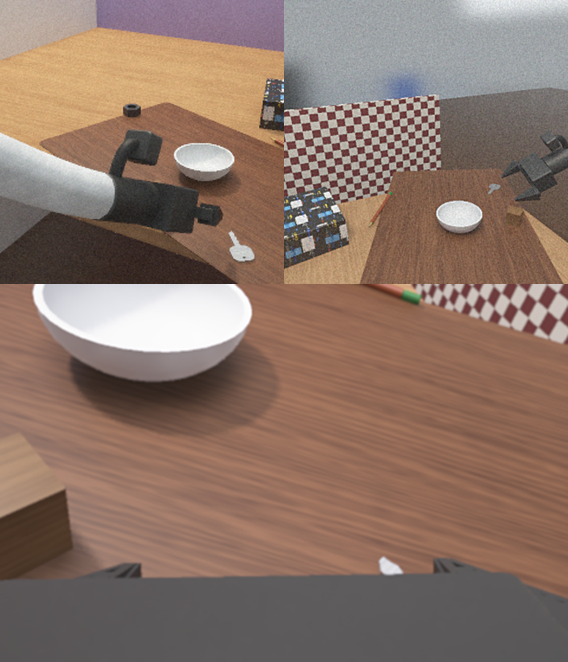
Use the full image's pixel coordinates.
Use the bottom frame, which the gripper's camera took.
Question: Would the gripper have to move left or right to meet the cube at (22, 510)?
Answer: left

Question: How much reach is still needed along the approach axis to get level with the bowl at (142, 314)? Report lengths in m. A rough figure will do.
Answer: 0.15 m

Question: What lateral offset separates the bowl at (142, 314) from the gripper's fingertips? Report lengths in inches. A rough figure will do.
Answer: left 3 in

